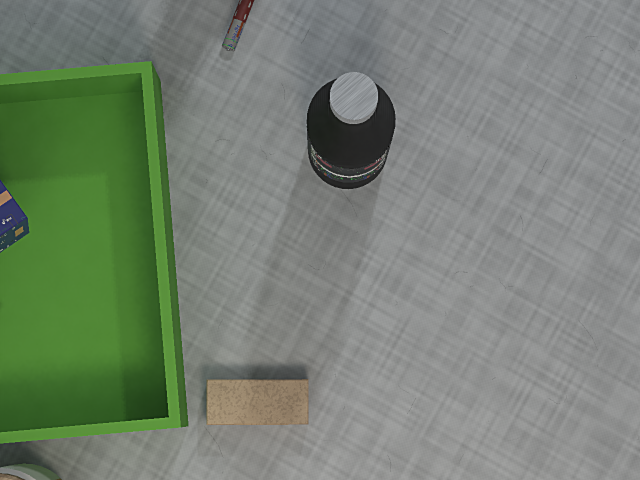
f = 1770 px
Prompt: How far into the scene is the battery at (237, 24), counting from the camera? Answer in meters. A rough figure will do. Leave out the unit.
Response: 1.3

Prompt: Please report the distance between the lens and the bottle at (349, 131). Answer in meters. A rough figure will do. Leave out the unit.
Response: 1.1

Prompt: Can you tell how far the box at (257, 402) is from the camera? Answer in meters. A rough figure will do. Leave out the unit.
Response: 1.3

